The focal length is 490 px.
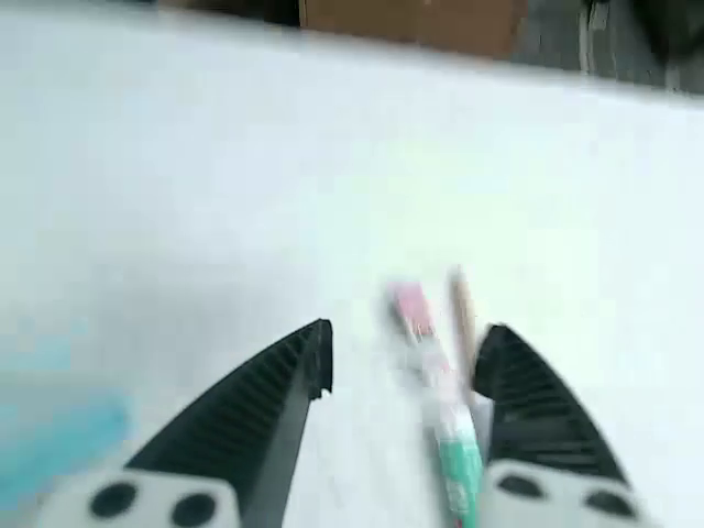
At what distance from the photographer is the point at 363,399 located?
0.857ft

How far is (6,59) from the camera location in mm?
382

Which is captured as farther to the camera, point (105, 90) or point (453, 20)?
point (453, 20)

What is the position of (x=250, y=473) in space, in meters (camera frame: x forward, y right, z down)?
(0.081, -0.018, 0.034)

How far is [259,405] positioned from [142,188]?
0.875 feet

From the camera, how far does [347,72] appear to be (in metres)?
0.382

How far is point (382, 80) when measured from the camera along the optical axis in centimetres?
37.9

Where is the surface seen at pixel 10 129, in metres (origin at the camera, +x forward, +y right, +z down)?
(0.346, -0.246, -0.095)

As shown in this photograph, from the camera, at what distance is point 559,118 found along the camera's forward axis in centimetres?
36.3

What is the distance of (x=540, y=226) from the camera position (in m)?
0.316

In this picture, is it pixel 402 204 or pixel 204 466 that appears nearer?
pixel 204 466

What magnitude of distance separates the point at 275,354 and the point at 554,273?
229 mm

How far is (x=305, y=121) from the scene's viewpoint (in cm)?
35.5

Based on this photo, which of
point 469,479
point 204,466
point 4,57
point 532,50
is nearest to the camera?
point 204,466

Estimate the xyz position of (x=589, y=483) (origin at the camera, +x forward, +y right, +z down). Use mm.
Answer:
(78, 36, 34)

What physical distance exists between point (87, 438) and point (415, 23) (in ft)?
4.109

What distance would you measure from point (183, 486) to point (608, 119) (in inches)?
15.06

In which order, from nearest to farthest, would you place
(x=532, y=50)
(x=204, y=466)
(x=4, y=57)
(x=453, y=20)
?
(x=204, y=466)
(x=4, y=57)
(x=453, y=20)
(x=532, y=50)

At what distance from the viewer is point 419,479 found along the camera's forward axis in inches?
9.67

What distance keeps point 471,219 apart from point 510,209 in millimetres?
28

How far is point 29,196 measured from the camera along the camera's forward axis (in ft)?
1.044

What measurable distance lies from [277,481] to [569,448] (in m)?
0.053

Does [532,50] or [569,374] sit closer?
[569,374]
